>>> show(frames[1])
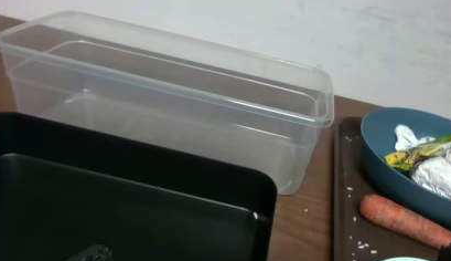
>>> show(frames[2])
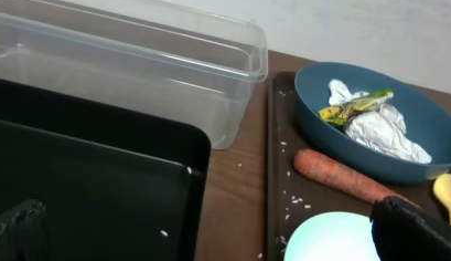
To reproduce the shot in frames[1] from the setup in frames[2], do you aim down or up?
up
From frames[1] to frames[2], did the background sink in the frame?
no
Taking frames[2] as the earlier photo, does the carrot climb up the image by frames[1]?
no
